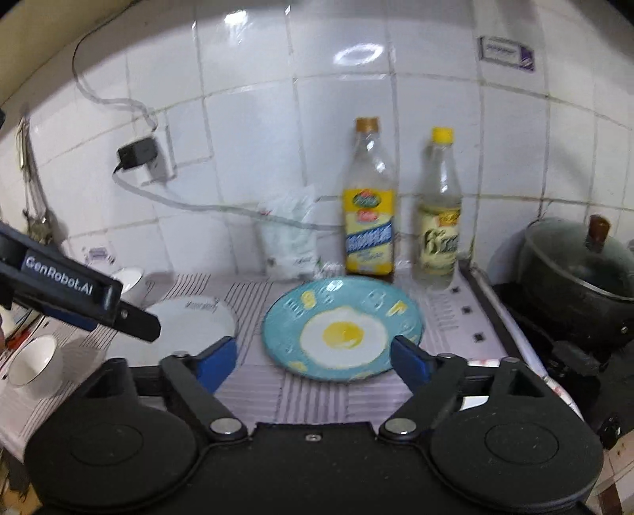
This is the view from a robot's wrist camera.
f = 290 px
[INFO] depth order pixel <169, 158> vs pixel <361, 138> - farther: Pixel <169, 158>
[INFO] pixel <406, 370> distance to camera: 4.3 inches
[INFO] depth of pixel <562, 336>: 11.7 inches
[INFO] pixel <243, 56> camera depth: 14.1 inches
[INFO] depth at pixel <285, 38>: 13.4 inches
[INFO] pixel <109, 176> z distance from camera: 18.3 inches
